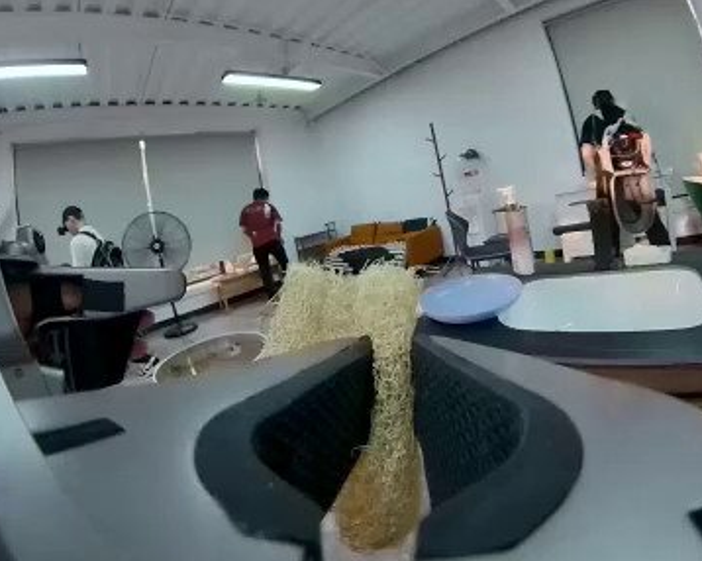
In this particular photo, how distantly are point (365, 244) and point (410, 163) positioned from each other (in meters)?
1.396

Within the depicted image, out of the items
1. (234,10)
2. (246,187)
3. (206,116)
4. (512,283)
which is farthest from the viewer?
(246,187)

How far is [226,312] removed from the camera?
390.8cm

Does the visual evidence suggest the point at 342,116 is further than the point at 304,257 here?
No

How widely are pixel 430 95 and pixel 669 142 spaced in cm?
276.1

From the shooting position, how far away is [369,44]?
2.744 metres

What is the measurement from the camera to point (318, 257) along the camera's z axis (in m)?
4.780

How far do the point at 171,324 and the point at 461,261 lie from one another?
3.734m

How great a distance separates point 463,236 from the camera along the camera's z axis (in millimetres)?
2281

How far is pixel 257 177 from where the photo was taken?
4.552m

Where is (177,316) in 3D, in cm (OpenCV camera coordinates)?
(-210.5, 52.0, 355.4)

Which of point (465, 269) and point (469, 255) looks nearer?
point (469, 255)

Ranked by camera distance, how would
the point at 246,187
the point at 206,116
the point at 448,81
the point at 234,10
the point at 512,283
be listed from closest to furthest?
1. the point at 512,283
2. the point at 234,10
3. the point at 448,81
4. the point at 206,116
5. the point at 246,187

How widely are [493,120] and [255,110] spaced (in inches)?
144.40

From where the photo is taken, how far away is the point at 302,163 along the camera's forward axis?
479.5 cm

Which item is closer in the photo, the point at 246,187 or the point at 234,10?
the point at 234,10

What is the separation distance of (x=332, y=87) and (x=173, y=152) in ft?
8.450

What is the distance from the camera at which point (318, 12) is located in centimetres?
201.1

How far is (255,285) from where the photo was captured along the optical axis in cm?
434.5

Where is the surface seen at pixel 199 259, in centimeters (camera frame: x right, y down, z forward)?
(-221.6, -21.7, 423.3)

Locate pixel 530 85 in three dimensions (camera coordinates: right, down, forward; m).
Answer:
(1.875, -1.960, 2.271)

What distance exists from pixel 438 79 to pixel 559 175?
188.9 cm

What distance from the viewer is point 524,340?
0.518m
